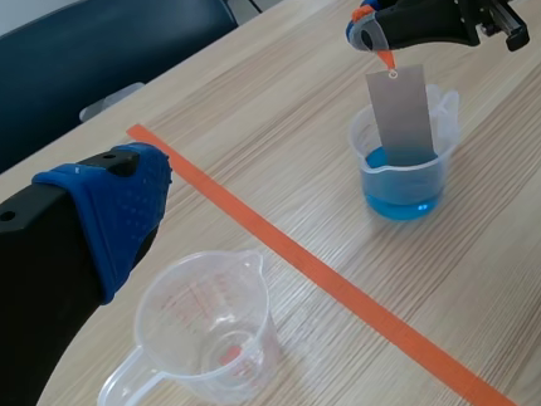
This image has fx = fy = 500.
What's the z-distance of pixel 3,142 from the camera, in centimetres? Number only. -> 68.1
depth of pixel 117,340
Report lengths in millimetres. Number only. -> 435
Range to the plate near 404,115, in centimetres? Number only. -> 40.1
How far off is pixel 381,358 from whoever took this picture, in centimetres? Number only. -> 38.0
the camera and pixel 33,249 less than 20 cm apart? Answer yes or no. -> yes
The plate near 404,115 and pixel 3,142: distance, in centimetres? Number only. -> 53.9
